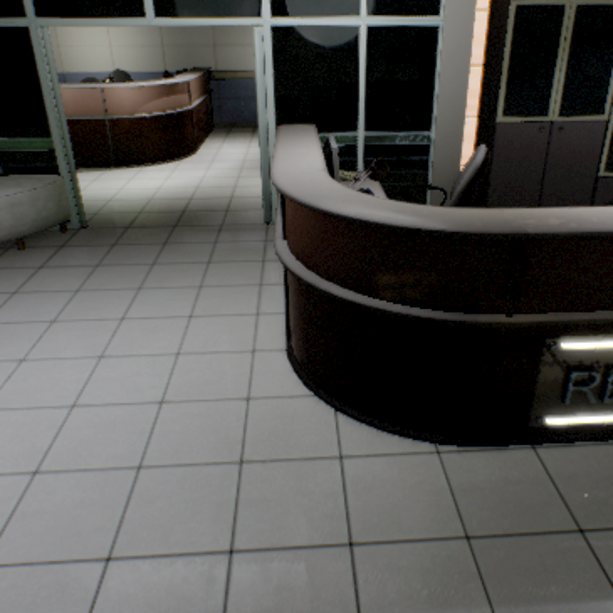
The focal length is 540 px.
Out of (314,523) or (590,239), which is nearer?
(590,239)

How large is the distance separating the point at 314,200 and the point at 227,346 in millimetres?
1460

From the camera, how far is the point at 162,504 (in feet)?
8.45

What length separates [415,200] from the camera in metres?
5.79

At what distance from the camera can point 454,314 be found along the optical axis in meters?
2.47

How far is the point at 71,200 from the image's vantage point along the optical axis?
18.6 ft

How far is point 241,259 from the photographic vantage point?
5018mm

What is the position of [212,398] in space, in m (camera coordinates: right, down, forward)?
(-0.54, 0.53, 3.24)

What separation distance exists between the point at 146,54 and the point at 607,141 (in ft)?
28.9

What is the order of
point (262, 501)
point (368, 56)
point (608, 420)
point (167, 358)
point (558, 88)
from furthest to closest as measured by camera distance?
point (368, 56), point (558, 88), point (167, 358), point (608, 420), point (262, 501)

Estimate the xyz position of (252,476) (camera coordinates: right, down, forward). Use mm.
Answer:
(-254, 811, 2707)

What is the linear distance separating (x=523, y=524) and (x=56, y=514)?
2.08 meters

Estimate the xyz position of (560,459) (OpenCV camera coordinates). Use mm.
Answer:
(1283, 759, 2729)

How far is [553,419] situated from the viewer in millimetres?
2742

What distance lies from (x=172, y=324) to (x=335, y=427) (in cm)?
161

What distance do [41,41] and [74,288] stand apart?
2423 millimetres

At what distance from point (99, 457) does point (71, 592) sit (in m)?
0.72

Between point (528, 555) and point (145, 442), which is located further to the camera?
point (145, 442)

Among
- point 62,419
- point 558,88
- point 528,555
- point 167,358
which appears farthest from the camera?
point 558,88

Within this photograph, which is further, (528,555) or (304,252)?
(304,252)

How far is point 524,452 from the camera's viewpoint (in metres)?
2.78

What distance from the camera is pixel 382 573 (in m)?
2.24

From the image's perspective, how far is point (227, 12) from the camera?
4.86 m
